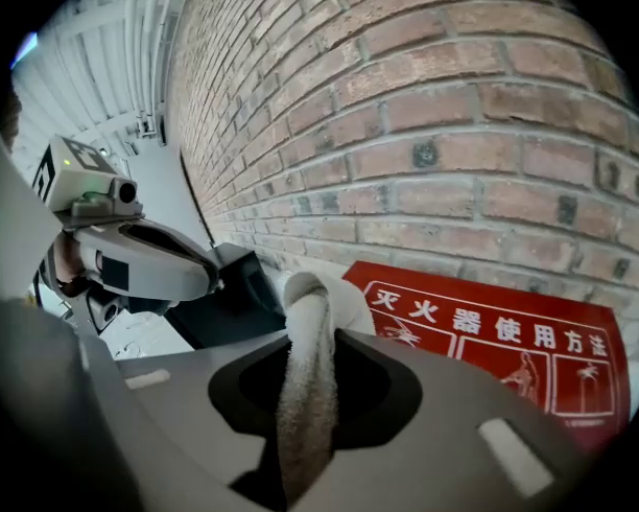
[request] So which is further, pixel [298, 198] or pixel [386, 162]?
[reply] pixel [298, 198]
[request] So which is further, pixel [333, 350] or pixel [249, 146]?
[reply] pixel [249, 146]
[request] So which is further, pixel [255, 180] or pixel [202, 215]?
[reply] pixel [202, 215]
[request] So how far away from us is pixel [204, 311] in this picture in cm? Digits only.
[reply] 45.0
